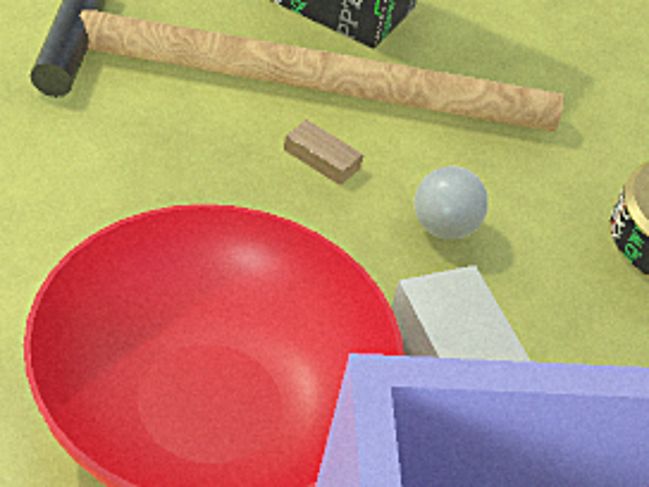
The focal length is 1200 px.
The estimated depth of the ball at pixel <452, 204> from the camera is 682 millimeters.
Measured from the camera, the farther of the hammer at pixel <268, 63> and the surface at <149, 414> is the hammer at pixel <268, 63>.
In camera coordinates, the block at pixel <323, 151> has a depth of 731 millimeters.
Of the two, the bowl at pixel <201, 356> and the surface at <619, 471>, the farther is the bowl at pixel <201, 356>.
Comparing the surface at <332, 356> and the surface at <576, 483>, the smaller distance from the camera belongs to the surface at <576, 483>.
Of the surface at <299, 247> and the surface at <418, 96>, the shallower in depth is the surface at <299, 247>.
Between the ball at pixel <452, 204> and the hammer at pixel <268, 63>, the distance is 166 millimeters.
